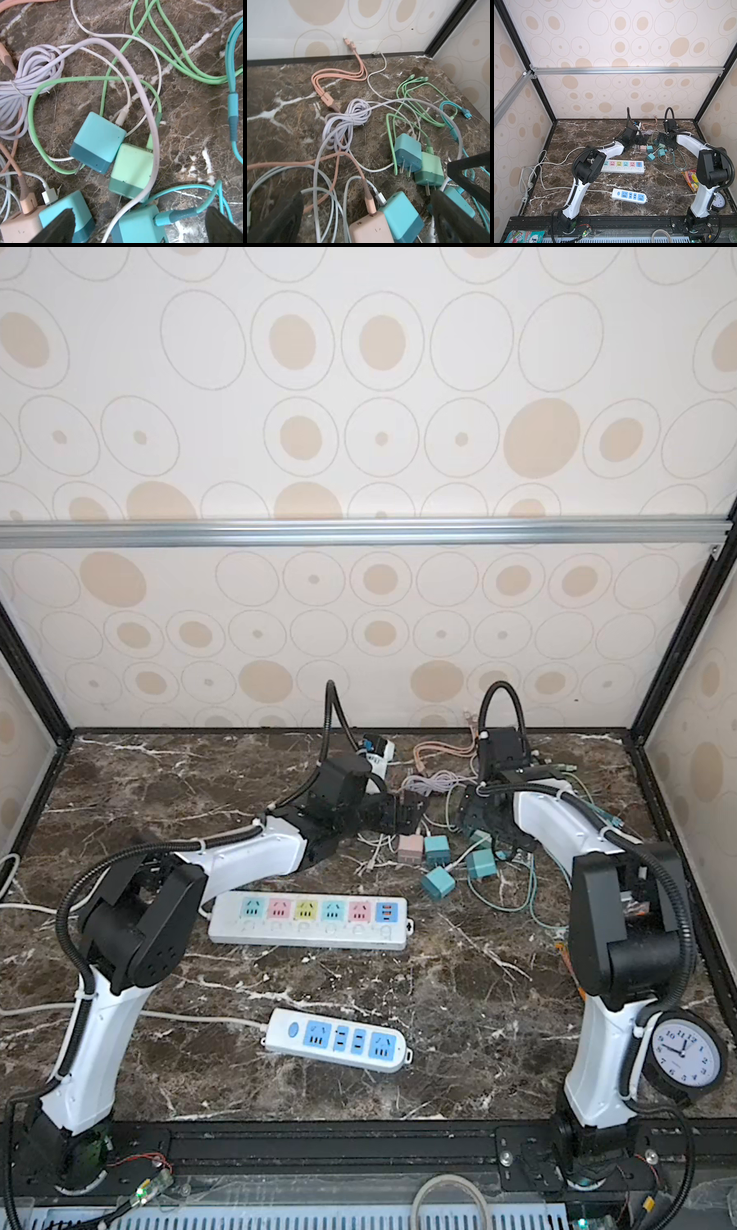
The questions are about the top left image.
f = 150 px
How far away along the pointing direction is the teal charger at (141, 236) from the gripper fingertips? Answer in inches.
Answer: 0.6 in
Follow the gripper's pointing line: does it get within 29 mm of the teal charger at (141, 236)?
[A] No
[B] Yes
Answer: A
